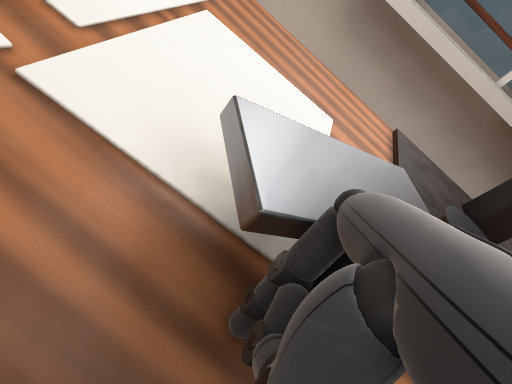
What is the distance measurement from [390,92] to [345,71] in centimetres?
24.1

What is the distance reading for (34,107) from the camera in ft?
0.59

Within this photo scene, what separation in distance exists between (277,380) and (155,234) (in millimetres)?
111

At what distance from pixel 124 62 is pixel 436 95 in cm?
158.3

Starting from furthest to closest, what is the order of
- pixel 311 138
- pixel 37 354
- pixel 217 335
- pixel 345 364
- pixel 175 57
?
pixel 175 57, pixel 311 138, pixel 217 335, pixel 37 354, pixel 345 364

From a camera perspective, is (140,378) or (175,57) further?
(175,57)

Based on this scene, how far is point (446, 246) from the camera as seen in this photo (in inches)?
2.88

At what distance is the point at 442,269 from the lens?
0.07 meters

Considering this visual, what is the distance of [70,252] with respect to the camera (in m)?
0.15

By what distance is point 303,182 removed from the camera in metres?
0.17

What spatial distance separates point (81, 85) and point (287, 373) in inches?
8.17

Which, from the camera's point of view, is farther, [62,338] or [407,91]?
[407,91]

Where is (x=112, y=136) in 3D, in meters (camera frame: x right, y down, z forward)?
(-0.090, -0.035, 0.194)

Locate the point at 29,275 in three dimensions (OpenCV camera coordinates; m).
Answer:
(-0.096, 0.035, 0.132)

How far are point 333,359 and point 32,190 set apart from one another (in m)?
0.15

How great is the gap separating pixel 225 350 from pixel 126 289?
6.0 cm

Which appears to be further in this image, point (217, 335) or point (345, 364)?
point (217, 335)

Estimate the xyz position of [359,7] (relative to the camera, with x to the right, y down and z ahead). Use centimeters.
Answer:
(45.8, -81.7, 137.8)

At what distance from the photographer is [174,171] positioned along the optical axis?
0.682 feet

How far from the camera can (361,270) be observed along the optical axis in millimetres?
87

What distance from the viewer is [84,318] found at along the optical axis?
13.5 cm

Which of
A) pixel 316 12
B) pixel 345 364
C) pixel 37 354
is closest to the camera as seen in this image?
pixel 345 364

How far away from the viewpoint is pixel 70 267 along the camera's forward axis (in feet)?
0.47
